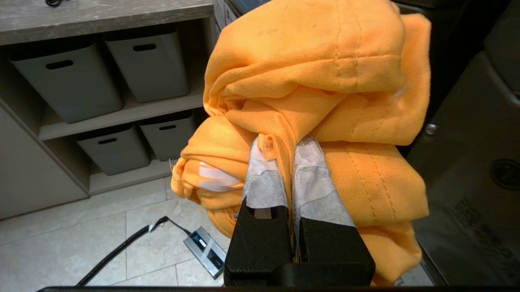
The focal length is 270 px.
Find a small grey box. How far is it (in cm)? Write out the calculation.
Pixel: (143, 47)
Edges: (119, 69), (181, 56)
Apparent size = √((181 - 119)² + (69 - 56)²) = 63 px
True size ≈ 23.5 cm
Distance = focal length · true size / apparent size = 270 · 23.5 / 63 = 100.7 cm
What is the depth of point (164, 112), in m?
1.14
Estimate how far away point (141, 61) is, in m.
1.01
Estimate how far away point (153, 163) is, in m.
1.45
